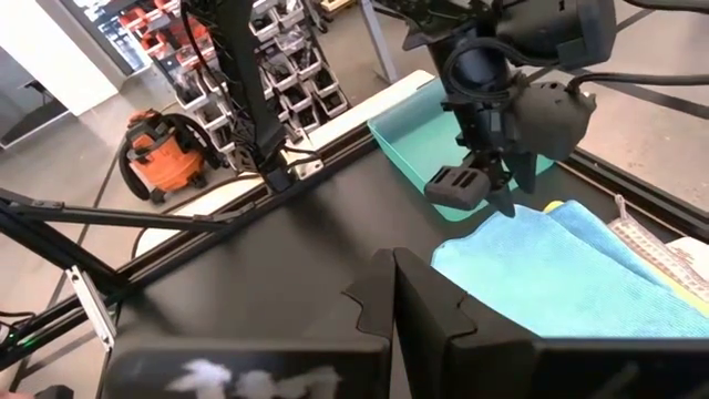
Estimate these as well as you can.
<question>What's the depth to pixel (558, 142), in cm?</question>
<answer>Roughly 29.0 centimeters.</answer>
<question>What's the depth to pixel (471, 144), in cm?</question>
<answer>Roughly 34.7 centimeters.</answer>
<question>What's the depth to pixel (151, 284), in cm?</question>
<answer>Roughly 64.8 centimeters.</answer>
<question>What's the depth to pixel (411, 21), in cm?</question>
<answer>Roughly 28.9 centimeters.</answer>
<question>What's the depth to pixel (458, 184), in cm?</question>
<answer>Roughly 31.7 centimeters.</answer>
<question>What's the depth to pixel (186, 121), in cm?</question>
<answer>Roughly 254.7 centimeters.</answer>
